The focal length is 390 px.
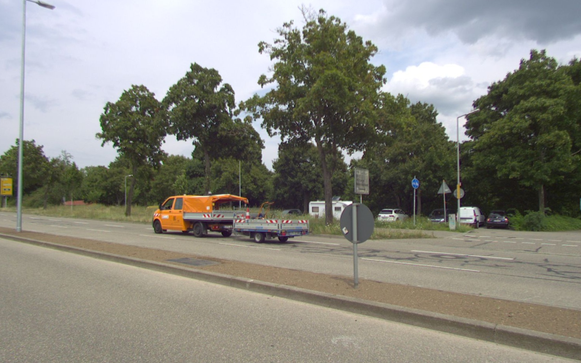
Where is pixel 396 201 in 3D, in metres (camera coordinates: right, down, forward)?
(12.30, 2.21, 45.69)

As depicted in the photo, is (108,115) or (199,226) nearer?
(199,226)

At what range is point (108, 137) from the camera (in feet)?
122

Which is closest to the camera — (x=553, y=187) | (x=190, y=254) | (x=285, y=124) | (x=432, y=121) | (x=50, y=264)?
(x=50, y=264)

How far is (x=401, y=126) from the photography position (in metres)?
19.6

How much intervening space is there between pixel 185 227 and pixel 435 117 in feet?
112

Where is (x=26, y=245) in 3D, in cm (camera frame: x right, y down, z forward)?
(-905, 214, 1303)

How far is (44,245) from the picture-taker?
12.2 meters

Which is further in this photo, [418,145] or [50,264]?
[418,145]

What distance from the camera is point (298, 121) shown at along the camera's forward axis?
21.3m

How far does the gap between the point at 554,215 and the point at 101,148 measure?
4196 cm

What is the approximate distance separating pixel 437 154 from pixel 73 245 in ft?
115

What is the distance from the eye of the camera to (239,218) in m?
16.3

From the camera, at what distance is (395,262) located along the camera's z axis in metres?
10.3

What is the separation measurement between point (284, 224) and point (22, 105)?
41.8 feet

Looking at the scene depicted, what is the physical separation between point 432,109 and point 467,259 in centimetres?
3492

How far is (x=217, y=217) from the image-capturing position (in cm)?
1635

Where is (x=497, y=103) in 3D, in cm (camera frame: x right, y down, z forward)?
(1862, -683, 3593)

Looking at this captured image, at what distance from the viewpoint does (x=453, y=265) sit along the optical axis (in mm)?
9965

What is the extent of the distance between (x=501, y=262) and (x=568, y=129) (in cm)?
2556

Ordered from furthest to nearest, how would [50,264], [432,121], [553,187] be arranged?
[432,121], [553,187], [50,264]

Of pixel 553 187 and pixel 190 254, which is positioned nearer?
pixel 190 254

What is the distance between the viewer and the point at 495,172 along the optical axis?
1469 inches
